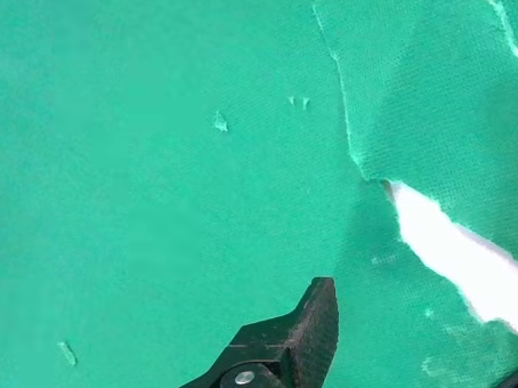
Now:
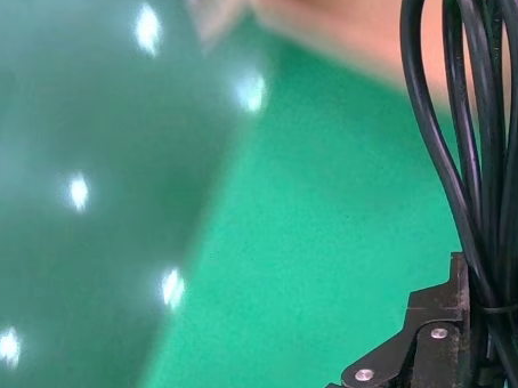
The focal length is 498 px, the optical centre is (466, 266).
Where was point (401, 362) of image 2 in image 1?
on the gripper
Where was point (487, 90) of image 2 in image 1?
moved
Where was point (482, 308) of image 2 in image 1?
moved
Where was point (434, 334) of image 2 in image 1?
on the gripper
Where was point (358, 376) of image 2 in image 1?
on the gripper
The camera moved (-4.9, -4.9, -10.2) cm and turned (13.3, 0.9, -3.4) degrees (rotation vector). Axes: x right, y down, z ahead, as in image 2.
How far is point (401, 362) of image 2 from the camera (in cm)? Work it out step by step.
In image 1: it moves with the camera, so can't triangulate
Estimated depth ≈ 11.4 cm
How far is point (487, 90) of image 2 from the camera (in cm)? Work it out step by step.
In image 1: it moved, so can't triangulate
Estimated depth ≈ 13.1 cm
